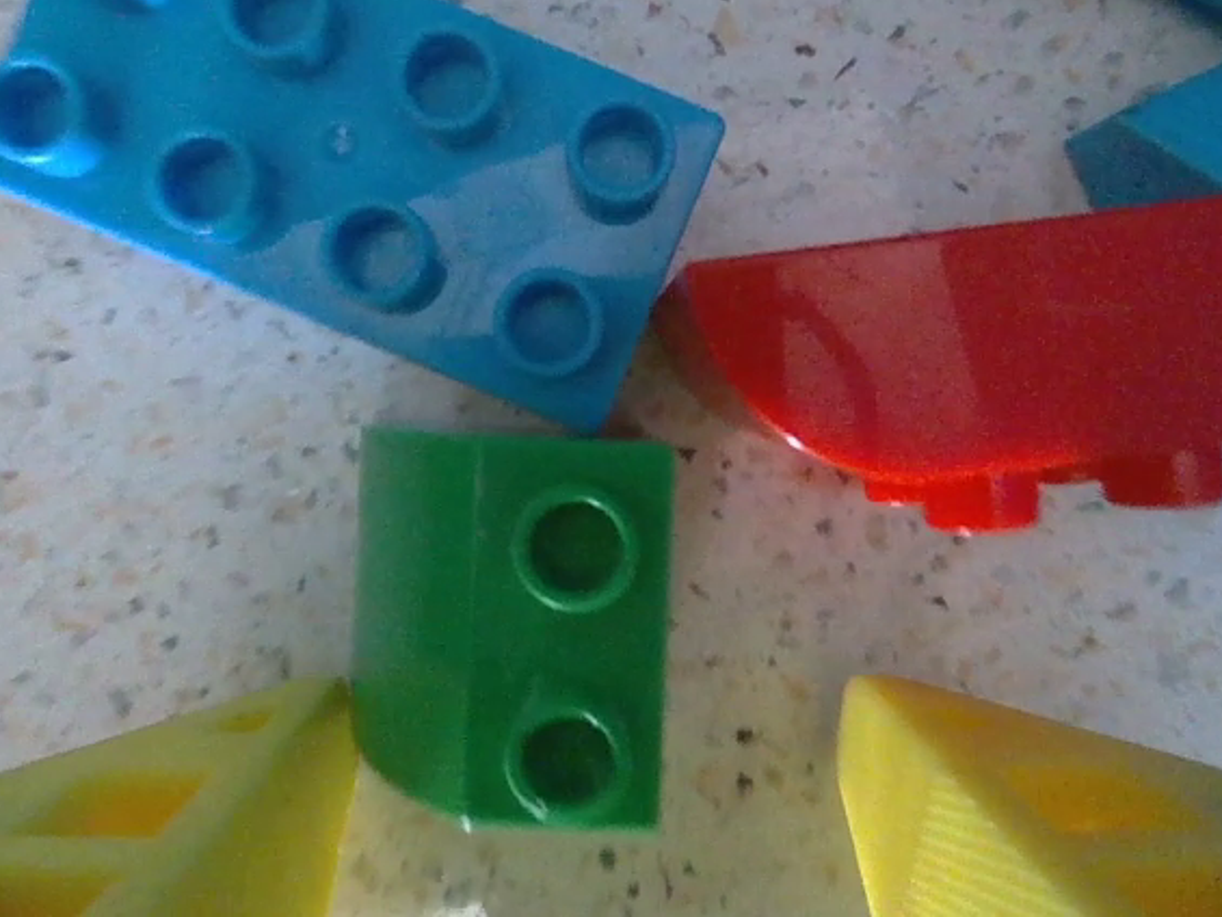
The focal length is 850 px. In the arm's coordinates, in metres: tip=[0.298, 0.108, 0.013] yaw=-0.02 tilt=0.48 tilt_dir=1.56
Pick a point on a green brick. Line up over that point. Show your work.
Green brick: pixel (515, 554)
Going straight down, the gripper lands at: (595, 721)
Error right in the picture: about -0.006 m
Error up in the picture: about 0.023 m
Picture right, in the arm's axes = (cos(yaw), sin(yaw)) = (cos(-0.02), sin(-0.02)) = (1.000, -0.020)
Picture up, in the arm's axes = (-sin(yaw), cos(yaw)) = (0.020, 1.000)
Move = error right * picture right + error up * picture up = -0.006 * (1.000, -0.020) + 0.023 * (0.020, 1.000) = (-0.006, 0.023) m
New position = tip + move = (0.298, 0.108) + (-0.006, 0.023) = (0.292, 0.131) m
Distance to move = sqrt((-0.006)^2 + 0.023^2) = 0.024 m
Already lined up (within 0.02 m)? 0.024 >= 0.02, so no
